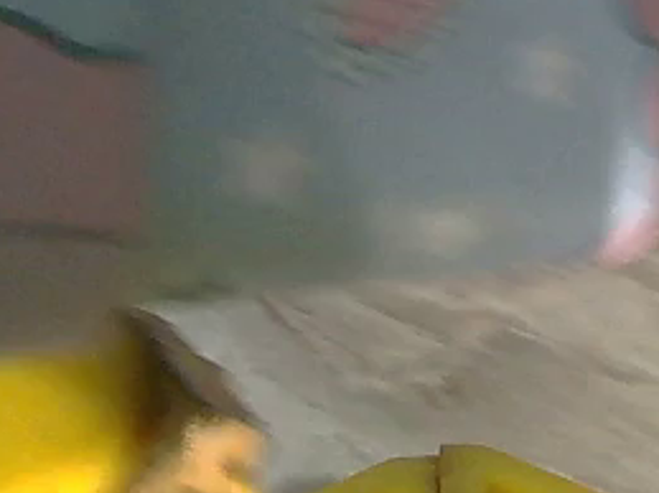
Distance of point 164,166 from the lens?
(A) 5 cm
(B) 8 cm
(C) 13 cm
(B) 8 cm
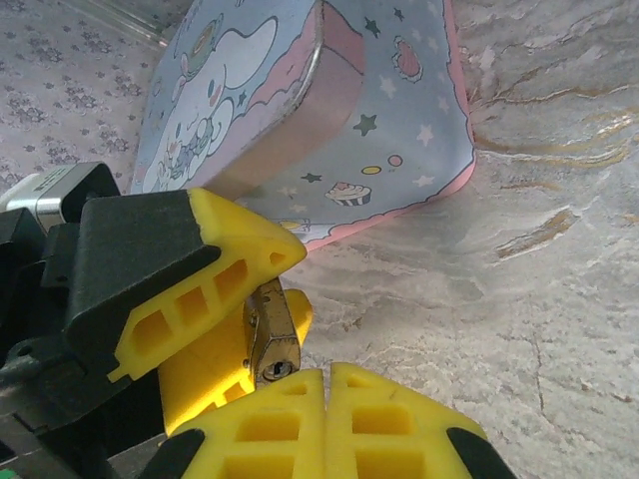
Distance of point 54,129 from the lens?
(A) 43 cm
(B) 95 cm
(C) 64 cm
(C) 64 cm
